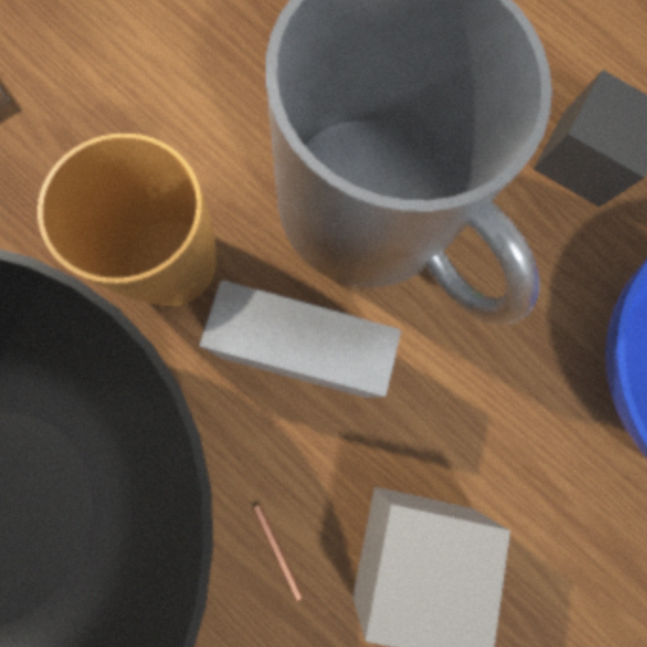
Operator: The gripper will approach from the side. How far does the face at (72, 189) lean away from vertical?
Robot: roughly 2 degrees
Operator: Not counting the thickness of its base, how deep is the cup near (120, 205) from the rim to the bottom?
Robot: roughly 68 millimeters
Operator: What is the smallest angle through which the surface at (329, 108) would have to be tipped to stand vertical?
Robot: roughly 0 degrees
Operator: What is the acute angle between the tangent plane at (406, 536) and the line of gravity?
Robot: roughly 90 degrees
